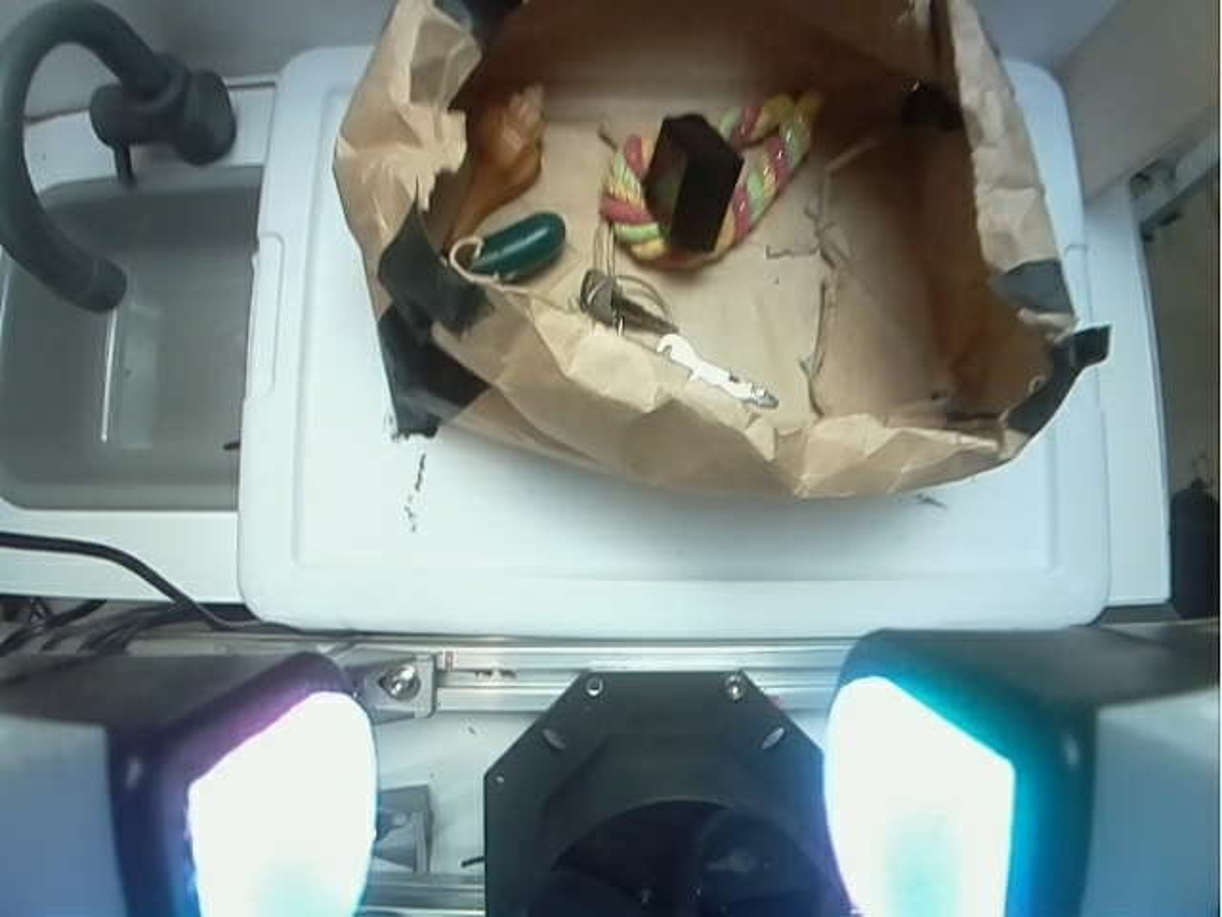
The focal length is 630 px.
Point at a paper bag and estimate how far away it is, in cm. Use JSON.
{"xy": [892, 300], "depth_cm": 29.4}
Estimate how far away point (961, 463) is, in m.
0.201
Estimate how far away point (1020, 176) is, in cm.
20.6
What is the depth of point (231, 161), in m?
0.326
